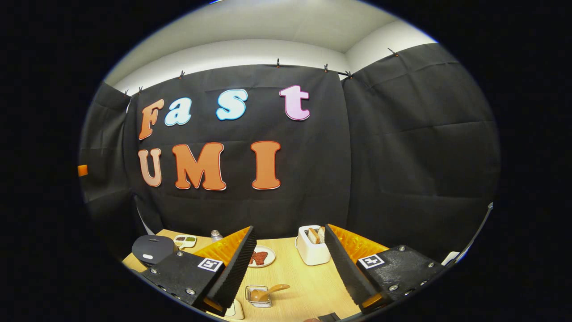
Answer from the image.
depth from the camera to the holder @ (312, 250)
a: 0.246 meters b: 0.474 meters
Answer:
b
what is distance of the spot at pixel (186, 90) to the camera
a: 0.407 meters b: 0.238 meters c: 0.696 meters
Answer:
c
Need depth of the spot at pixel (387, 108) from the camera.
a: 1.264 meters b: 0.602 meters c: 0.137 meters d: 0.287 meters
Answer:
b
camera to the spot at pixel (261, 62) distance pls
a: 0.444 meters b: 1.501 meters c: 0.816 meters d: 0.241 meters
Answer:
c
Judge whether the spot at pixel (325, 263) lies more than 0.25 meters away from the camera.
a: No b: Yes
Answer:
b
